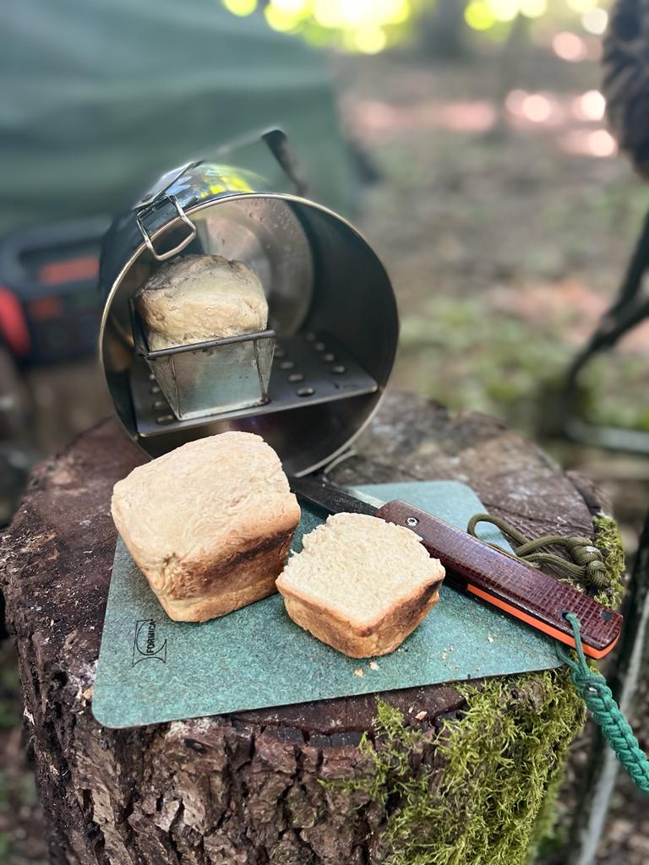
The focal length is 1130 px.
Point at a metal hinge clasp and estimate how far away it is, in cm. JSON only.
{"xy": [179, 245], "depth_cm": 51.0}
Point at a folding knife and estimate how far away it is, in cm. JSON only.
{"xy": [487, 571], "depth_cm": 49.1}
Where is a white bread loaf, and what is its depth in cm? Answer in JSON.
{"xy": [208, 524], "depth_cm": 47.4}
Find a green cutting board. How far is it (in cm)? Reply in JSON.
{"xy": [286, 650], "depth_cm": 47.2}
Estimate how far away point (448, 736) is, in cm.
45.8
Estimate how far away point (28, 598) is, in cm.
50.6
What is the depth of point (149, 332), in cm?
55.4
